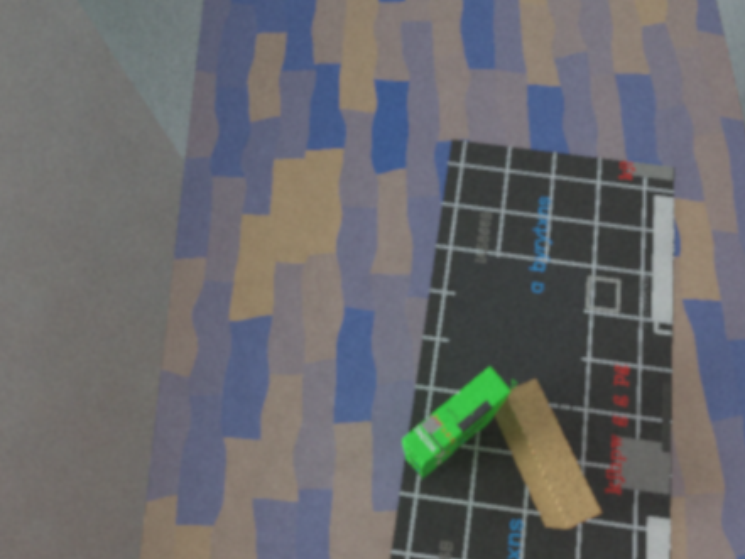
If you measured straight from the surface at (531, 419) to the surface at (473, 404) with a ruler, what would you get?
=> about 6.8 centimeters
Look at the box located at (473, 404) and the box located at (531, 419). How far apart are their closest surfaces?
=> about 0.6 centimeters
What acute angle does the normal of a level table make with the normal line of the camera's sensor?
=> about 22°
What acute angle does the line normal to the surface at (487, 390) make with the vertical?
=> about 0°
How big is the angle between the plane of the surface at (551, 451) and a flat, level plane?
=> about 0°
